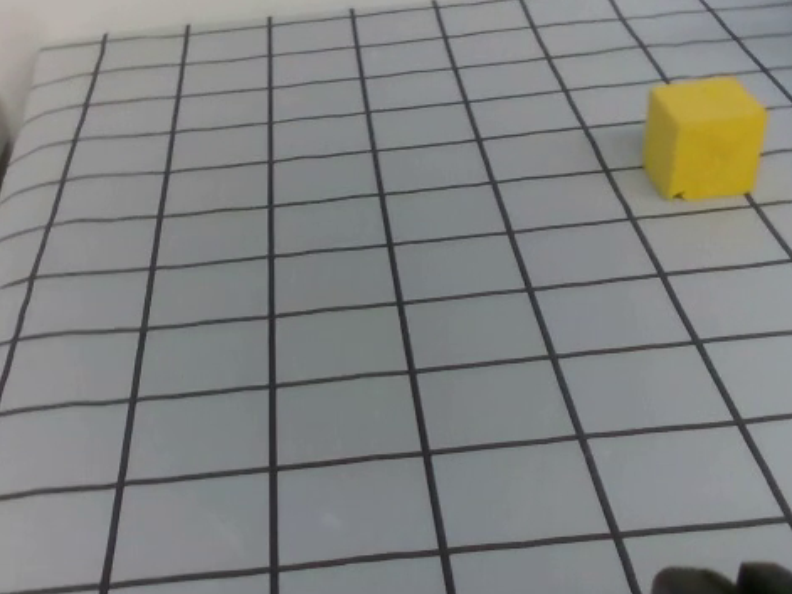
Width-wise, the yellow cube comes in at 5 cm.
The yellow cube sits 41 cm from the camera.
